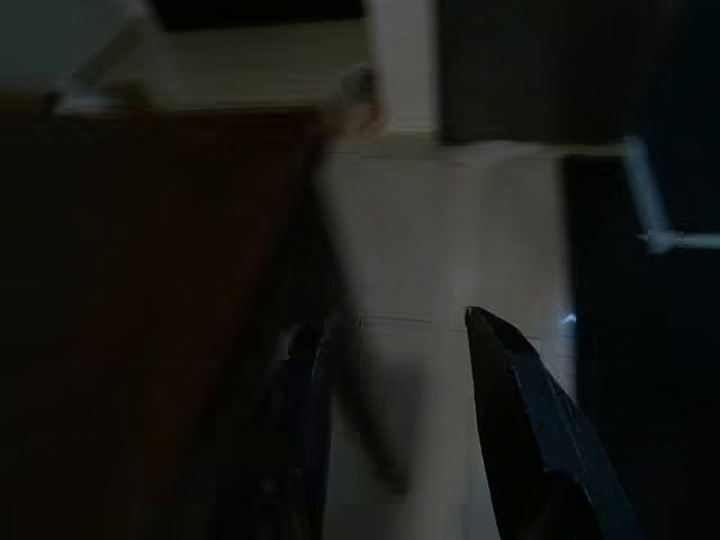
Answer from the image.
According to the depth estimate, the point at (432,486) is 76 centimeters from the camera.
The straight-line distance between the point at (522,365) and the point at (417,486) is 76 centimeters.
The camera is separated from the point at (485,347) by 9 centimeters.
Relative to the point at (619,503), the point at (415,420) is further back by 76 centimeters.
